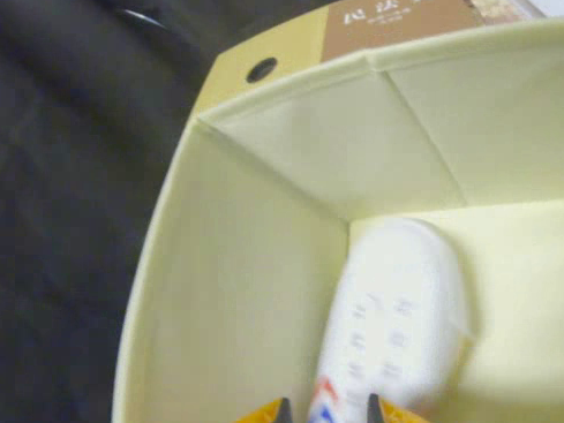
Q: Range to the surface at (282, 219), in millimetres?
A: About 239 millimetres.
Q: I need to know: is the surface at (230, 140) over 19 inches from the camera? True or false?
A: False.
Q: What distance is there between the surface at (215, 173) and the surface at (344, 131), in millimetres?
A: About 71 millimetres.
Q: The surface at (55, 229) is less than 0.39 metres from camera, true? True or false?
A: False.
